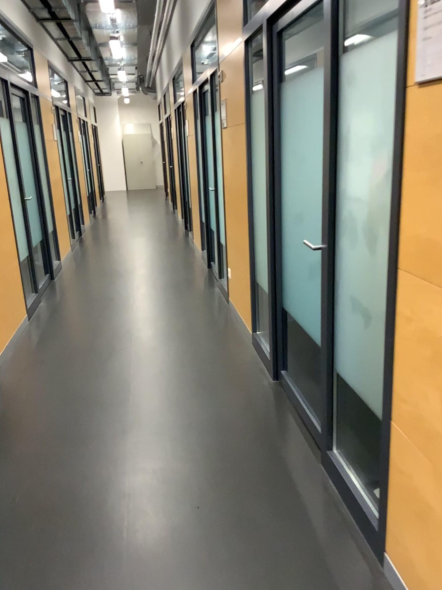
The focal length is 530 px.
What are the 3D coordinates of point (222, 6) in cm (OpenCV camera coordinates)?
(1, -210, 385)

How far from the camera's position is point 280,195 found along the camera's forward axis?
3108mm

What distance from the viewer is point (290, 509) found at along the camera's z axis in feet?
7.13

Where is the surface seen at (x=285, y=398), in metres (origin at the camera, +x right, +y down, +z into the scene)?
(0.38, 0.61, 3.12)

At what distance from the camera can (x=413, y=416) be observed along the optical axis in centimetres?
153

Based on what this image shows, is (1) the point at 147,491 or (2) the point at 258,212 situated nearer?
(1) the point at 147,491

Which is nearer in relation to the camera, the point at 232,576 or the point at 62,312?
the point at 232,576

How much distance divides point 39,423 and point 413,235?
90.0 inches

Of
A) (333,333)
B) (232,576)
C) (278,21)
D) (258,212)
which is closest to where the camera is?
(232,576)

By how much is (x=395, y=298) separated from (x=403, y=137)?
0.45 meters

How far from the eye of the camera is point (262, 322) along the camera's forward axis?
3450 mm

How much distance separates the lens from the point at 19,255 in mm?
4640

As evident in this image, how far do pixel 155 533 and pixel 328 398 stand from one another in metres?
1.25

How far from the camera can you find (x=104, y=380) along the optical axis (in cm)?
342

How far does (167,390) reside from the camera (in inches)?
128

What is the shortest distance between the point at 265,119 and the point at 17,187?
2667 mm

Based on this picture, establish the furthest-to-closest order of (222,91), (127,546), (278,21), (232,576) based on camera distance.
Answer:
(222,91) → (278,21) → (127,546) → (232,576)

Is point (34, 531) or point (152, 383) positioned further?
point (152, 383)

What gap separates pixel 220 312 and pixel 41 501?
2610 mm

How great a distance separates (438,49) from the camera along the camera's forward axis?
48.5 inches

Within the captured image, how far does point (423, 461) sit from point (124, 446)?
1605 mm

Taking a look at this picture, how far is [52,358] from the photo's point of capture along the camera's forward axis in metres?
3.81

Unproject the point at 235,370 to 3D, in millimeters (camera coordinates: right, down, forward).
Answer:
(95, 498, 3502)
